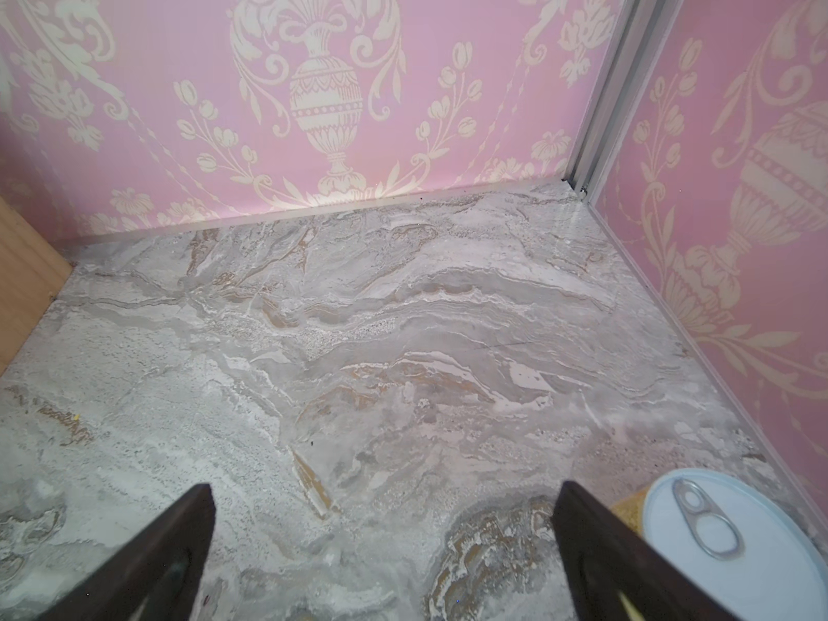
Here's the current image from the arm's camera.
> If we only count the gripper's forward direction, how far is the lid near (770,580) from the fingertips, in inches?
1.1 in or so.
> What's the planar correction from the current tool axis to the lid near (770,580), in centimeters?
Shift 17.4 cm to the right and 8.5 cm down.
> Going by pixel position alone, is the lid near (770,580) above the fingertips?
No.
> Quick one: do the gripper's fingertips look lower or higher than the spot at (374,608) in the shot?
In the shot, the gripper's fingertips appear higher than the spot at (374,608).
